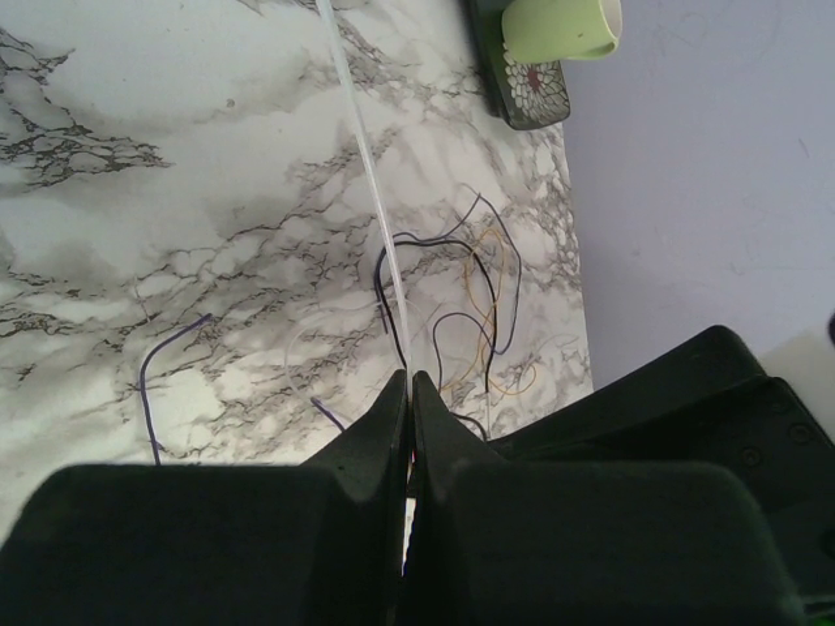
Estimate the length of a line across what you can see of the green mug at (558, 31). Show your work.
Real size ≈ 11.9 cm
Edge pixels: (504, 31), (620, 31)
Apparent size = 620 − 504 = 116 px
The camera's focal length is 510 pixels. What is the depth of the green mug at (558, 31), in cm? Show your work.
Distance from the camera = focal length × real size / apparent size = 510 × 11.9 / 116 = 52.3 cm
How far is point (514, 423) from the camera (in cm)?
51.8
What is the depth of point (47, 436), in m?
0.20
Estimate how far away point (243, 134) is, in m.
0.29
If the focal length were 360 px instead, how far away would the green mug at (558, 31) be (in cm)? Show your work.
Distance from the camera = focal length × real size / apparent size = 360 × 11.9 / 116 = 36.9 cm
